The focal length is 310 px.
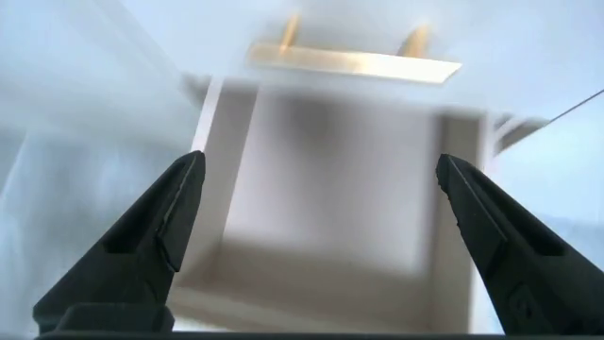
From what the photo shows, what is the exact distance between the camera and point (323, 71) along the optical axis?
24.6cm

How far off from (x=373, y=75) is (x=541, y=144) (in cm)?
22.4

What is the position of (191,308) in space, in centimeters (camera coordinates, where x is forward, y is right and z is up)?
(34.0, -12.2, -15.5)

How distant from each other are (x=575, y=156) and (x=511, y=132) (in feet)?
0.329

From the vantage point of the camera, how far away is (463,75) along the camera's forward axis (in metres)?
0.230

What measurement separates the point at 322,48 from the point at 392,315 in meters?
0.365

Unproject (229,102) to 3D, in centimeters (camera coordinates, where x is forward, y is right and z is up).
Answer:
(37.7, -8.7, 8.2)

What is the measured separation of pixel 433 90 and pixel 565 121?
0.126 metres

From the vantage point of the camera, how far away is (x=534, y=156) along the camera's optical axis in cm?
35.8

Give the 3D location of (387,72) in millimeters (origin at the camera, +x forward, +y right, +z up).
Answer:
(227, 64, 72)

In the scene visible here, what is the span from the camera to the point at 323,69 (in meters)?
0.239

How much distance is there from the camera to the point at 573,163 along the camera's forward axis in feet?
1.183

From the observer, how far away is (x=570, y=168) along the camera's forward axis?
374 millimetres

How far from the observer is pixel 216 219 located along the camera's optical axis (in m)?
0.433

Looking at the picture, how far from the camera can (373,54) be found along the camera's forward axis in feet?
0.737

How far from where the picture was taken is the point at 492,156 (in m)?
0.306
